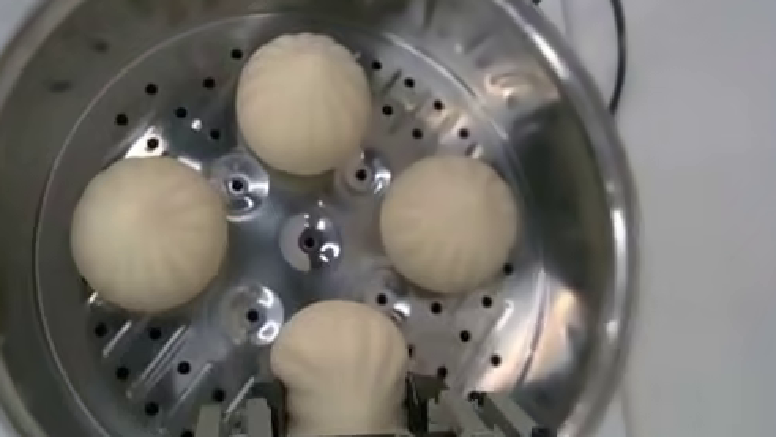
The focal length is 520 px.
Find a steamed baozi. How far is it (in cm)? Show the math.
Position in the image: (150, 210)
Edges: (71, 235), (226, 235)
Apparent size = 226 − 71 = 155 px
Actual size ≈ 7.2 cm
Distance = focal length × actual size / apparent size = 520 × 7.2 / 155 = 24.2 cm
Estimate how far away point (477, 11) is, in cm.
26.9
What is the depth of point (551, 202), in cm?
28.0
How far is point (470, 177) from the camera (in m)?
0.26
